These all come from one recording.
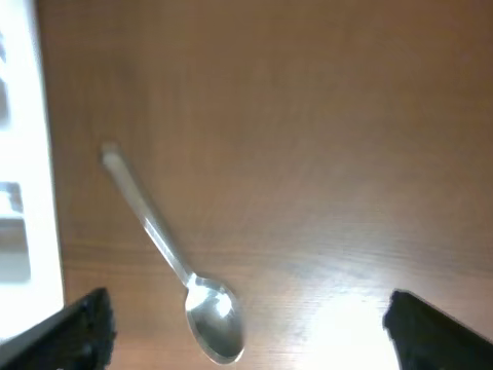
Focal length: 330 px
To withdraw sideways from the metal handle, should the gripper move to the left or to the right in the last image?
Right.

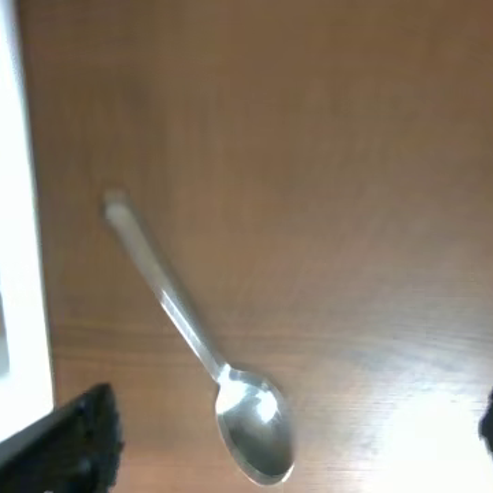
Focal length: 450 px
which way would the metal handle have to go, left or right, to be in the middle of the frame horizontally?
Right.

